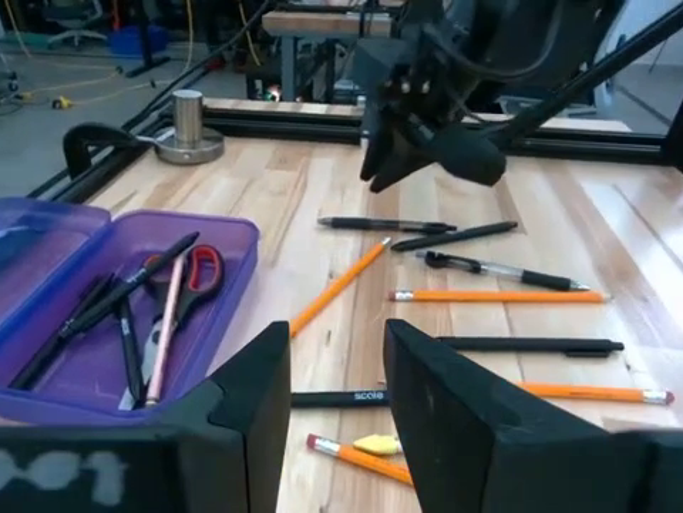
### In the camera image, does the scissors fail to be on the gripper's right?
Yes.

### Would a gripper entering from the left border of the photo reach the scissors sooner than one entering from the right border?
Yes.

